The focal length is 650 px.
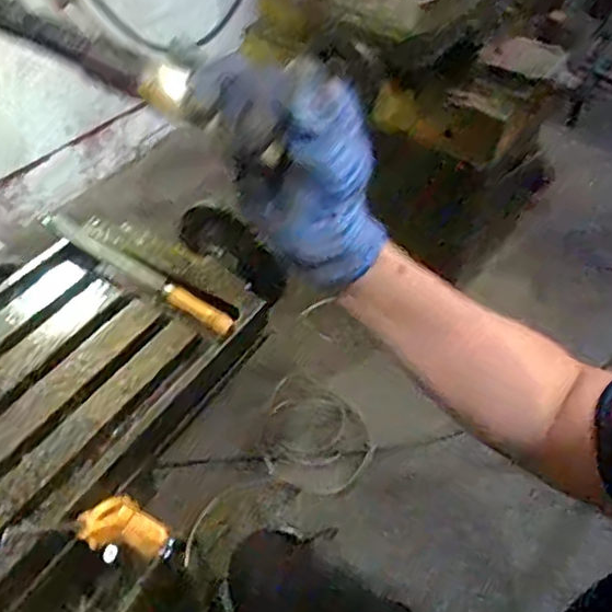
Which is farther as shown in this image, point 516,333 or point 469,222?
point 469,222

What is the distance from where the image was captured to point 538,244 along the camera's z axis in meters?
0.483

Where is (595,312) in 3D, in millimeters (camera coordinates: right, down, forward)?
(227, 5, 509)

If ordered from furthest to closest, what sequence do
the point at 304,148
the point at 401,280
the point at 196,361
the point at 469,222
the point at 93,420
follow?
the point at 196,361 > the point at 93,420 > the point at 469,222 > the point at 401,280 > the point at 304,148

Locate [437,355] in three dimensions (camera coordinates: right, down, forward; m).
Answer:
(0.083, 0.031, 0.409)

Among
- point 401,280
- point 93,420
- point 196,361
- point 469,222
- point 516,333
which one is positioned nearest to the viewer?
point 401,280

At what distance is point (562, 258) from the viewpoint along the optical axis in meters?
0.485

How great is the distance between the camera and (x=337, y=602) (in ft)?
2.064

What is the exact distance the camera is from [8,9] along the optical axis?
13.30 inches

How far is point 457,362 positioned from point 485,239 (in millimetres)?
132

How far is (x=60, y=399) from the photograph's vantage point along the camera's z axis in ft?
1.876

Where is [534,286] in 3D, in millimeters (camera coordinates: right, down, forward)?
(181, -15, 513)

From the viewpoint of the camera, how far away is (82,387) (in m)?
0.580

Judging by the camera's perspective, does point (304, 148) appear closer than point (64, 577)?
Yes

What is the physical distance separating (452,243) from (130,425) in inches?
12.41

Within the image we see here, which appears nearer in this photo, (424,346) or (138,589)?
(424,346)

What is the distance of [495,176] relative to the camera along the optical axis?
44.3 cm

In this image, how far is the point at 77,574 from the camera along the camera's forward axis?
0.601 m

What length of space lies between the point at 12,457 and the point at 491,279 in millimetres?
417

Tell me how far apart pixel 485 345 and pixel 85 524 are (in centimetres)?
33.4

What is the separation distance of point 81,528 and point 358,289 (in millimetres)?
303

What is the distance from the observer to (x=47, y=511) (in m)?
0.510

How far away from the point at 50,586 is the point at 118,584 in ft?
0.199
